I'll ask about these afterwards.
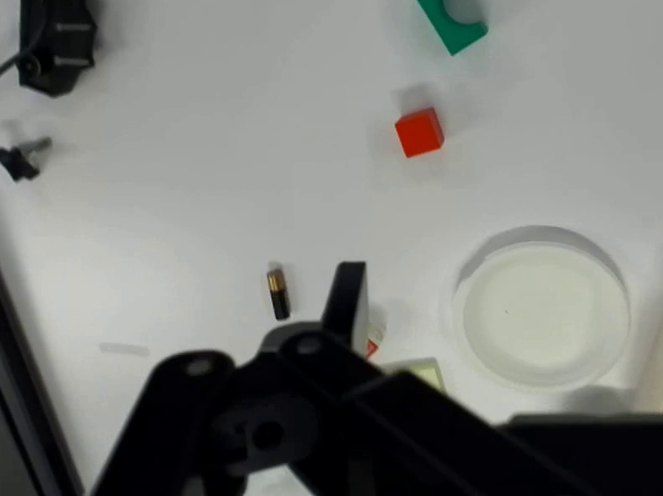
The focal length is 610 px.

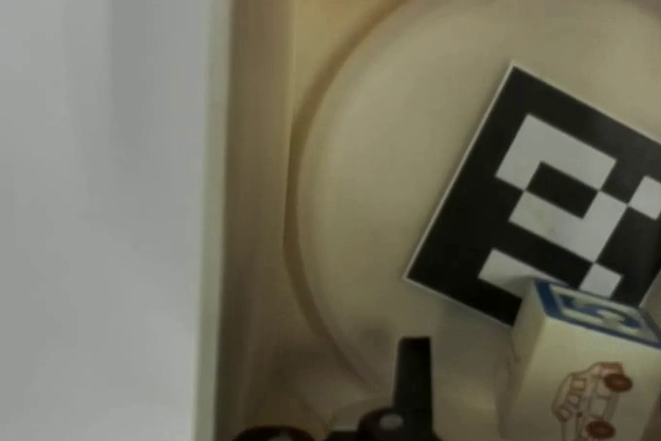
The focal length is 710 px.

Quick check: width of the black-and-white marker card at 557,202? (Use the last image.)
around 2.1 inches

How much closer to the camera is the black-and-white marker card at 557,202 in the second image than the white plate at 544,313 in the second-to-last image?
14.9 inches

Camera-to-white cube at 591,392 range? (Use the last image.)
around 5.5 inches

